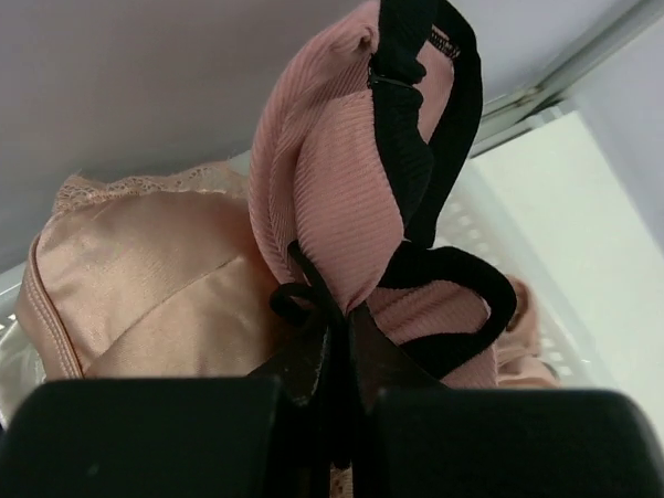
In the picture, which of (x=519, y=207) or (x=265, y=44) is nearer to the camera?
(x=265, y=44)

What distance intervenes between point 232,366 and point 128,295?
3.7cm

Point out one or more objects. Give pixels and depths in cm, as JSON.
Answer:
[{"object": "dusty pink bra", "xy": [338, 192], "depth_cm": 12.6}, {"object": "peach satin bra", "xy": [139, 281], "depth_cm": 12.8}]

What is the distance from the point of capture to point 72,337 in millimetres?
124

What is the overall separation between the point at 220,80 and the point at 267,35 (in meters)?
0.029

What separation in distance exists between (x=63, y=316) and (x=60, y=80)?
0.266ft

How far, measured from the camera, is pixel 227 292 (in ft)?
0.429

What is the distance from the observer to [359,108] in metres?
0.127

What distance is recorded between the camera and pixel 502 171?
40.4 centimetres

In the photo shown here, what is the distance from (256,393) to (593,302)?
1.457 ft

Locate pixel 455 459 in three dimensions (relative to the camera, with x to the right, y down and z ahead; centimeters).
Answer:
(0.9, 1.5, 3.1)

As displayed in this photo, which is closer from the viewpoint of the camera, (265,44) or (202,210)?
(202,210)

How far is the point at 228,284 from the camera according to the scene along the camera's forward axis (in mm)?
132

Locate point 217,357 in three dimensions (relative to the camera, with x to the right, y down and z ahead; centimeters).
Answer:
(-3.3, 3.1, 12.3)

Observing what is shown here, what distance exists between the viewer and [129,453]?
0.105 feet

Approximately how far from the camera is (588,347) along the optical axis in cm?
38.4

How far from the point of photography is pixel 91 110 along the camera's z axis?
0.168 metres

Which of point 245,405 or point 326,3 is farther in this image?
point 326,3
